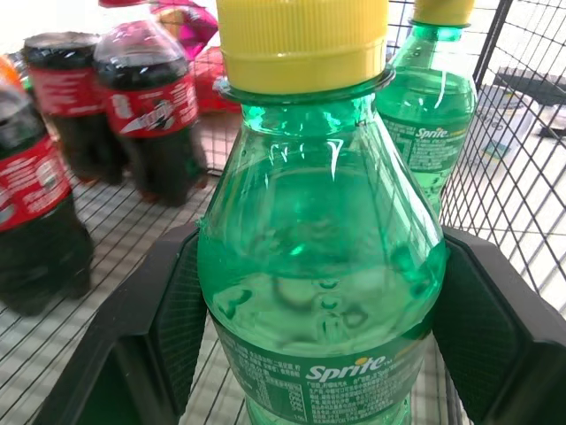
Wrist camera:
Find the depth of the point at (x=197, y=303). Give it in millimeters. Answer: Close to 80 mm.
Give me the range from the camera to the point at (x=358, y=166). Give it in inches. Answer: Roughly 2.6 in.
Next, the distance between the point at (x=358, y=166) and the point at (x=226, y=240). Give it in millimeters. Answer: About 30 mm, straight-line.
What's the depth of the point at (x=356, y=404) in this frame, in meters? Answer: Around 0.076 m.
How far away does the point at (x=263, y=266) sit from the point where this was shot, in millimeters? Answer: Depth: 68 mm.
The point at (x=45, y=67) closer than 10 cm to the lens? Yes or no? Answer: No.
